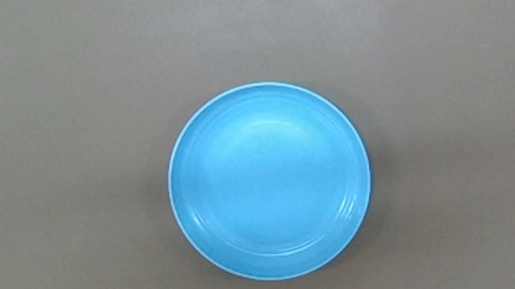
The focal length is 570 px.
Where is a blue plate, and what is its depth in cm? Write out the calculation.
Position in the image: (269, 161)
Edge pixels: (169, 181), (369, 181)
Span in the image = 369 - 169 = 200 px
Real span ≈ 19.6 cm
Depth = focal length * real span / span in the image = 570 * 19.6 / 200 = 55.9 cm
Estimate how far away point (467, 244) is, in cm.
58.7
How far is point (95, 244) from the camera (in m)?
0.590
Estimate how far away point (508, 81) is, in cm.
56.6
